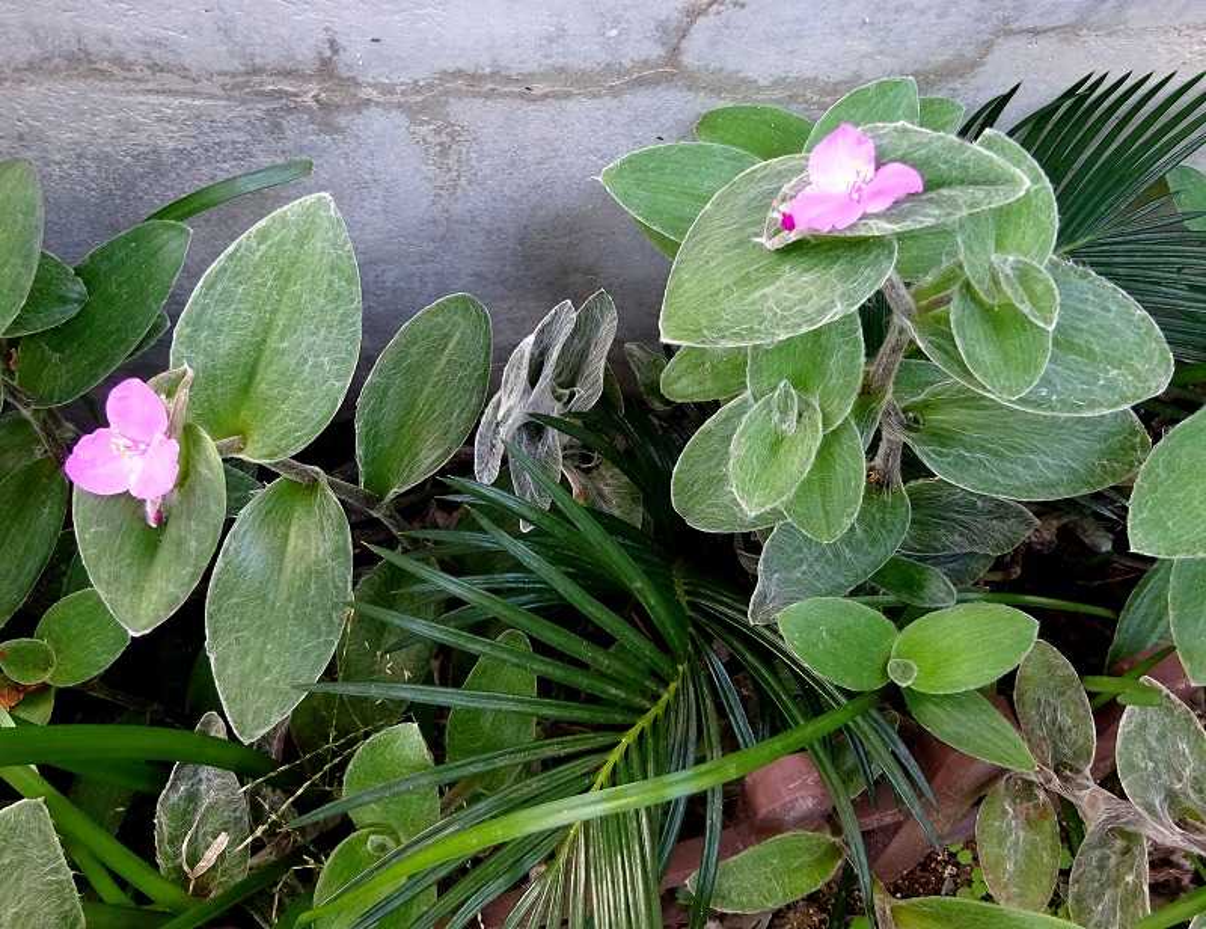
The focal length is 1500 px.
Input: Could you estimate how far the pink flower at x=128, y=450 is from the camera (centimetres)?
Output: approx. 36.4 cm
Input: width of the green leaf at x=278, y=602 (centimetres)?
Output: approx. 3.7 cm
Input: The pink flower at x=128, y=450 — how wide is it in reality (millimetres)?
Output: approx. 25 mm
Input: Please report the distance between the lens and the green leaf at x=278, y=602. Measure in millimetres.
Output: approx. 409 mm
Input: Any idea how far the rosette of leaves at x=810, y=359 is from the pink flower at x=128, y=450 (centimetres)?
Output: approx. 16.6 cm
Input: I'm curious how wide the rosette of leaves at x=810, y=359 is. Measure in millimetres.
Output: approx. 146 mm
